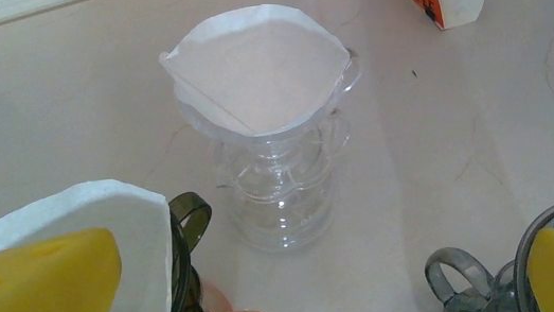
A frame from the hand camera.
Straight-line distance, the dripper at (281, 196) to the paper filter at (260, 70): 10.5 centimeters.
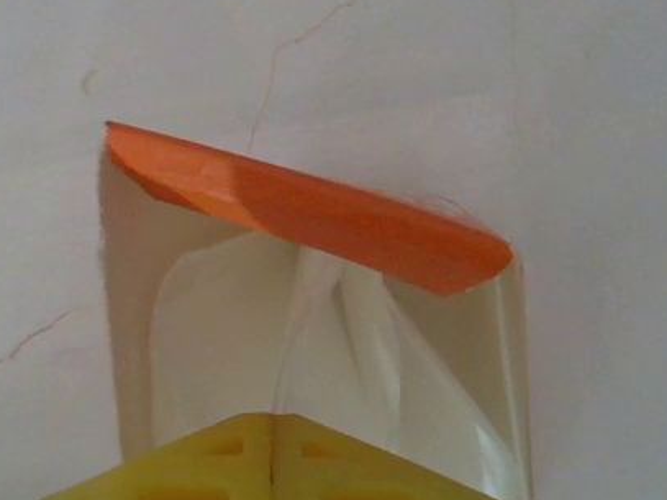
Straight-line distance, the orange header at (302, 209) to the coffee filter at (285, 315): 13.9 centimeters.
